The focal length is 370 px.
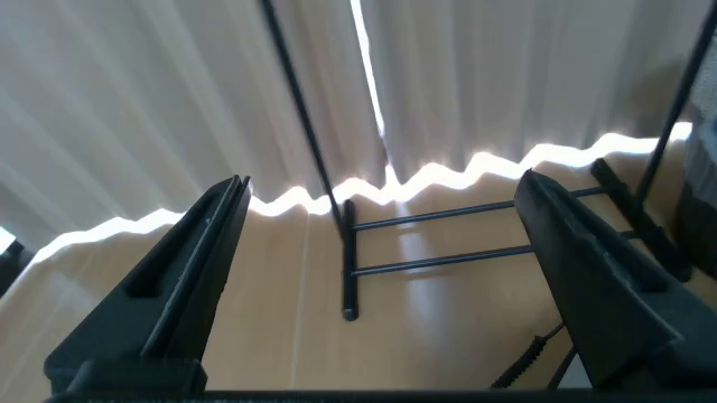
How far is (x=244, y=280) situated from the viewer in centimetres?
110.2

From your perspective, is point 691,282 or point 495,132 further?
point 495,132

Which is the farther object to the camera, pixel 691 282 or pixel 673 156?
pixel 673 156

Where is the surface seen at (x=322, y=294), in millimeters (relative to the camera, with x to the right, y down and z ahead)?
(-85, 264, 1001)

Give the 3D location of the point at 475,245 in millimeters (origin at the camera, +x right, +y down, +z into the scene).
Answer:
(326, 131, 992)

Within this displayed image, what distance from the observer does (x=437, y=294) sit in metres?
0.919

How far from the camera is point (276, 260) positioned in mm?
1127

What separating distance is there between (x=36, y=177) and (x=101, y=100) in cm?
45.4

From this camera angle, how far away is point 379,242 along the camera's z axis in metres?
1.076

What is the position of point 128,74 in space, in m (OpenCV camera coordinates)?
(-0.578, -0.314, 0.956)

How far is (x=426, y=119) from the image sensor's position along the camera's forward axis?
41.73 inches

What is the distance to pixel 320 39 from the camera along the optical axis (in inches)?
36.18

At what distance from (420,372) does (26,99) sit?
123.0 cm

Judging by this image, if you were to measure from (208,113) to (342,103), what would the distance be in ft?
1.248

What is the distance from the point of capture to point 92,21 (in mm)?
866

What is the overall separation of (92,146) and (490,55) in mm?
1165

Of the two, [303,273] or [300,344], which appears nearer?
[300,344]

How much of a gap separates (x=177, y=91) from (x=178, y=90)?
10 mm

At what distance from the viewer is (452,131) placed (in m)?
1.059

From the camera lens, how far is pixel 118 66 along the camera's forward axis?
941 millimetres

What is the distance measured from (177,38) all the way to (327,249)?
0.669m
